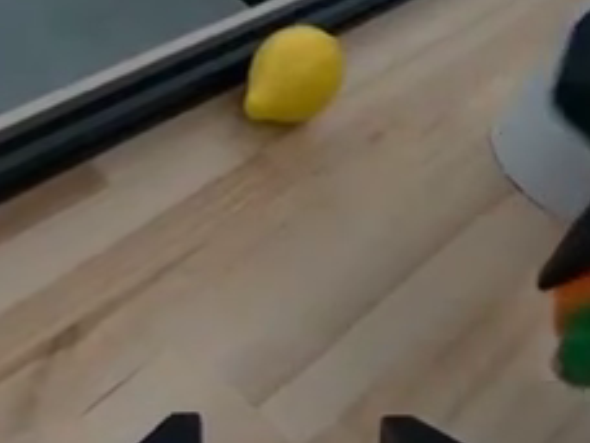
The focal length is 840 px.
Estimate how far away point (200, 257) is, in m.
0.359
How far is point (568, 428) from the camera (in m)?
0.361
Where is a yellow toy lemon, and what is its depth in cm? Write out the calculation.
Pixel: (296, 76)
Opposite edges: (293, 27), (293, 123)
Size in the image = 123 - 27 = 96 px
True size ≈ 4.5 cm
Distance = focal length · true size / size in the image = 840 · 4.5 / 96 = 39.4 cm
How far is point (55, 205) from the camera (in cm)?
35.4
